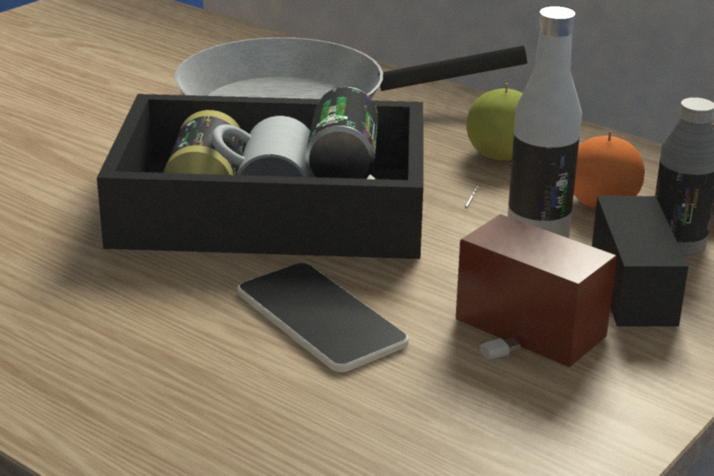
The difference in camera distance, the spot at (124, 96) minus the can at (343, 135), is 1 ft.
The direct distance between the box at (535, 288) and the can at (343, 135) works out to 1 ft.
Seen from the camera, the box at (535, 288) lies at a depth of 4 ft.
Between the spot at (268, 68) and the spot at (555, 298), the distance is 2 ft.
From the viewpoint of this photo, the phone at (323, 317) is 4 ft away.
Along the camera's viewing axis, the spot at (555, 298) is 3 ft out.
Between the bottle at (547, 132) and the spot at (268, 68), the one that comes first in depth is the bottle at (547, 132).
